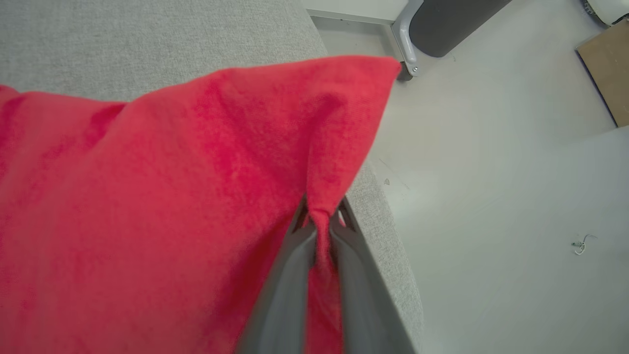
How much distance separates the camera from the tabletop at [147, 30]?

It's roughly 19.7 centimetres from the lens.

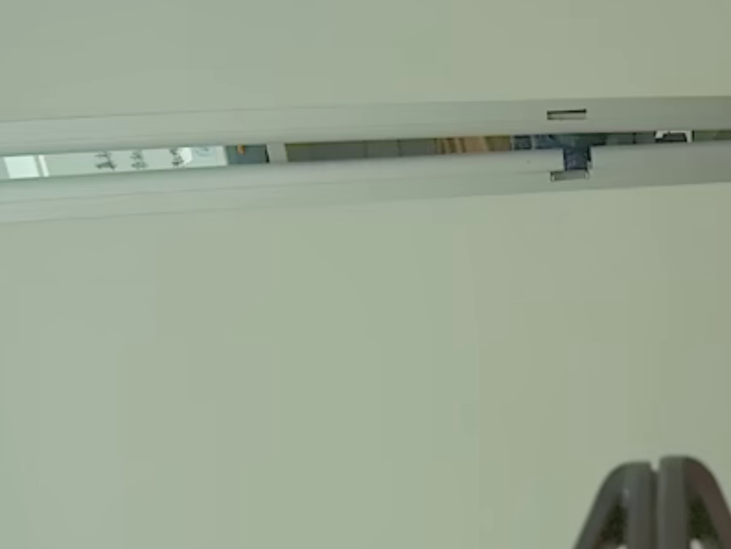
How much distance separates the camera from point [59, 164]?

It's roughly 89.7 centimetres from the lens.

